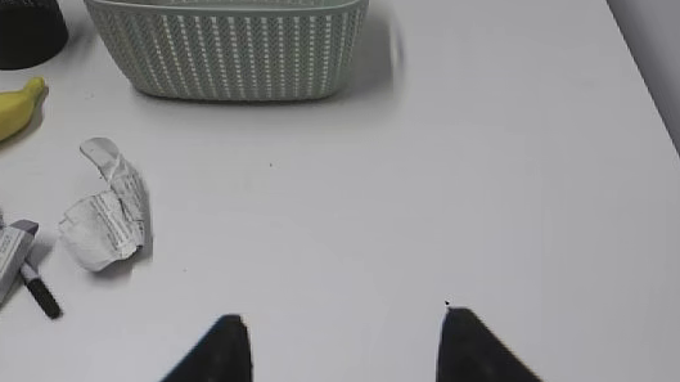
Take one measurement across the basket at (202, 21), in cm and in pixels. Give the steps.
Real span ≈ 18.3 cm
Edge pixels: (94, 22), (363, 22)
Span in pixels = 363 − 94 = 269 px
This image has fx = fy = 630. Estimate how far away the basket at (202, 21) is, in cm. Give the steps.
Distance = focal length × real span / span in pixels = 630 × 18.3 / 269 = 42.9 cm
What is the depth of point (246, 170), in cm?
44.5
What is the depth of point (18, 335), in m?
0.36
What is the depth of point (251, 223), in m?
0.42
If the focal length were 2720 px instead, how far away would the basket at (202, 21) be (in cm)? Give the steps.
Distance = focal length × real span / span in pixels = 2720 × 18.3 / 269 = 185.0 cm
